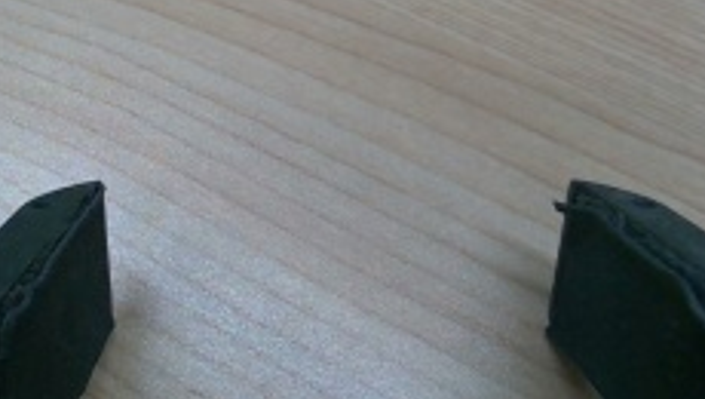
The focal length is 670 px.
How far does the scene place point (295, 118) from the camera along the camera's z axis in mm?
123

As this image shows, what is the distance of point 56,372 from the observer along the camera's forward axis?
7.1 centimetres

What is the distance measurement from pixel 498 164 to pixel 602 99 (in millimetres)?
26

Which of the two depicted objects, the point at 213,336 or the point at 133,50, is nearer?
the point at 213,336

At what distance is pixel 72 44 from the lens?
0.419 feet

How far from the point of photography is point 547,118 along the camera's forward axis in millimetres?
128

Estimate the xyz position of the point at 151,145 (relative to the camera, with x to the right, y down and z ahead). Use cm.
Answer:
(-3.7, -1.0, 11.8)

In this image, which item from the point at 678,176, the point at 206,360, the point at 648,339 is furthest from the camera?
the point at 678,176

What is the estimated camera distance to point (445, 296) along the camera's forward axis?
10.9cm

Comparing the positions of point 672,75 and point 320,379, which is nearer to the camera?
point 320,379

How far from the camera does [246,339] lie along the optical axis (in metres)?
0.103

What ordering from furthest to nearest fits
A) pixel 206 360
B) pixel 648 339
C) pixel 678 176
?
pixel 678 176 → pixel 206 360 → pixel 648 339

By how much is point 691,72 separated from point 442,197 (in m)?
0.058

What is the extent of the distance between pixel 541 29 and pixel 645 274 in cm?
7.6

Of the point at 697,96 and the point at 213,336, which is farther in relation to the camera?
the point at 697,96

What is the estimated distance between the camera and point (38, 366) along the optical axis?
66 mm

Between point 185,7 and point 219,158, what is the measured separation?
38 mm

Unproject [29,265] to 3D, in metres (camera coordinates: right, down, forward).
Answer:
(-0.034, 0.007, 0.066)

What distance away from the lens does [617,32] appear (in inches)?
5.48

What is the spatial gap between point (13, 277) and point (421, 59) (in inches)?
3.55

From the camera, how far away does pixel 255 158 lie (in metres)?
0.119

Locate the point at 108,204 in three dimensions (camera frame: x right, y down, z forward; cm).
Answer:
(-4.2, 0.1, 11.2)

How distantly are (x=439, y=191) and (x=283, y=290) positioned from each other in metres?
0.032
